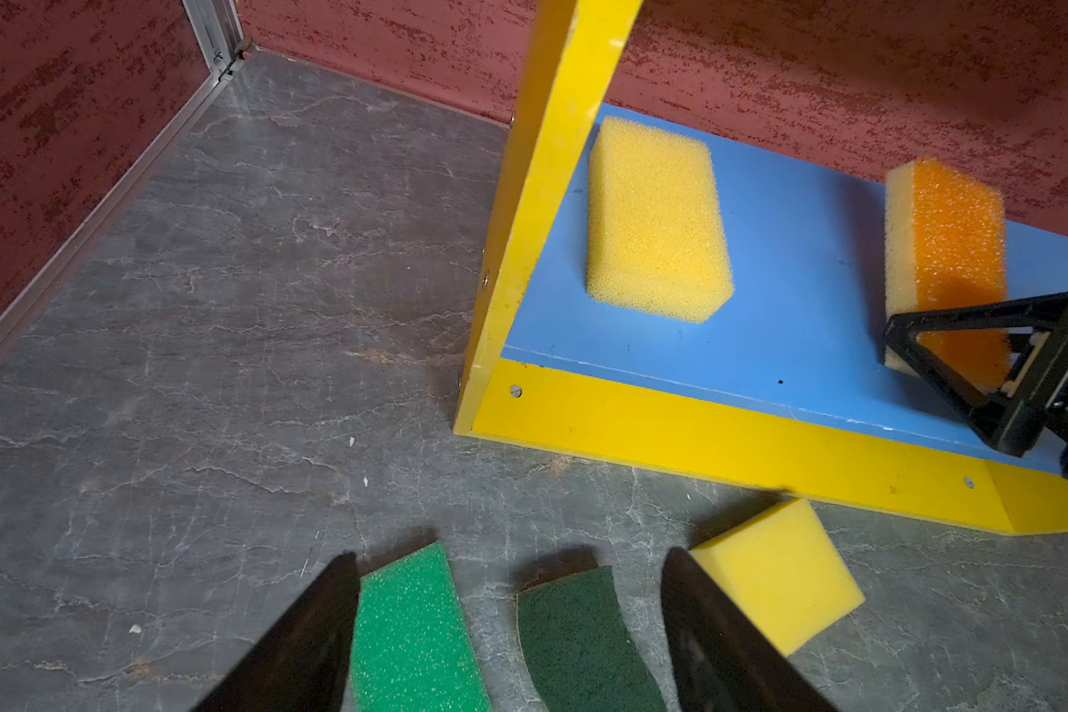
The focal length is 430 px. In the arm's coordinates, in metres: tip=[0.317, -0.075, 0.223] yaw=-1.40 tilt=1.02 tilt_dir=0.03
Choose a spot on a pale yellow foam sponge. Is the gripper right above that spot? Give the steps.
Pale yellow foam sponge: at (659, 249)
Spot straight below the gripper: (443, 589)
Gap right in the picture ≈ 0.088 m
Gap up in the picture ≈ 0.139 m
Picture right, in the arm's axes = (cos(yaw), sin(yaw)) = (cos(-1.40), sin(-1.40)) = (0.170, -0.985)
Picture up, in the arm's axes = (-sin(yaw), cos(yaw)) = (0.985, 0.170)
Move = gap right × picture right + gap up × picture up = 0.088 × (0.170, -0.985) + 0.139 × (0.985, 0.170) = (0.152, -0.063) m
Goal = tip + move = (0.317, -0.075) + (0.152, -0.063) = (0.469, -0.138) m
Distance to move = √(0.152² + (-0.063)²) = 0.165 m
Lined up (within 0.02 m)? 0.165 ≥ 0.02, so no
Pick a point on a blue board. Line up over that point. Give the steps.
Blue board: at (784, 354)
Spot straight below the gripper: (443, 589)
Gap right in the picture ≈ 0.171 m
Gap up in the picture ≈ 0.104 m
Picture right, in the arm's axes = (cos(yaw), sin(yaw)) = (cos(-1.40), sin(-1.40)) = (0.170, -0.985)
Picture up, in the arm's axes = (-sin(yaw), cos(yaw)) = (0.985, 0.170)
Move = gap right × picture right + gap up × picture up = 0.171 × (0.170, -0.985) + 0.104 × (0.985, 0.170) = (0.132, -0.151) m
Goal = tip + move = (0.317, -0.075) + (0.132, -0.151) = (0.449, -0.226) m
Distance to move = √(0.132² + (-0.151)²) = 0.201 m
Already lined up (within 0.02 m)? 0.201 ≥ 0.02, so no
